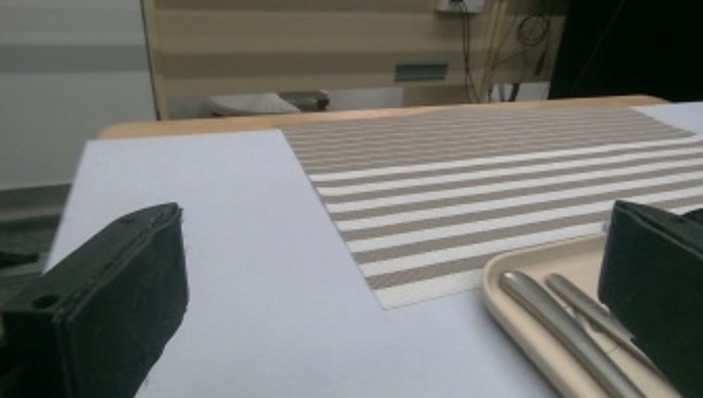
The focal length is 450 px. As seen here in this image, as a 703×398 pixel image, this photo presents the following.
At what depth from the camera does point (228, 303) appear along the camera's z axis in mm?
227

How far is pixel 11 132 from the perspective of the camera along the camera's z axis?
122.0 cm

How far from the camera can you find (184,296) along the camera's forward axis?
3.63 inches

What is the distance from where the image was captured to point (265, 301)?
230 mm

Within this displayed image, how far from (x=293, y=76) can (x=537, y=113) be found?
106.4 centimetres

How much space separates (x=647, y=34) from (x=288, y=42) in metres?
1.12

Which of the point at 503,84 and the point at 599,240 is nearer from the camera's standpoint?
the point at 599,240

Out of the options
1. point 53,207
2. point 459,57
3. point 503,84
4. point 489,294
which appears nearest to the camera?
point 489,294

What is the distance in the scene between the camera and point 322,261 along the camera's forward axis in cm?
26.1

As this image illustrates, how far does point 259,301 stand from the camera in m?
0.23

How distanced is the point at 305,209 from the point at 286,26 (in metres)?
1.21

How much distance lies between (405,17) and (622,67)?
71.5cm

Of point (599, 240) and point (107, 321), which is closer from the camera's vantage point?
point (107, 321)

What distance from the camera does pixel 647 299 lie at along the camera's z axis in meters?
0.08

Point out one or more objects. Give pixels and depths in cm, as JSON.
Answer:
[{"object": "cutlery handles", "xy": [566, 344], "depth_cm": 21.5}]

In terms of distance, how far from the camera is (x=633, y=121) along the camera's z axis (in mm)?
537

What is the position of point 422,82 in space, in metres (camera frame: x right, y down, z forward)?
(0.259, -0.429, 1.660)

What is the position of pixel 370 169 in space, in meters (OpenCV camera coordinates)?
(0.015, -0.024, 0.369)
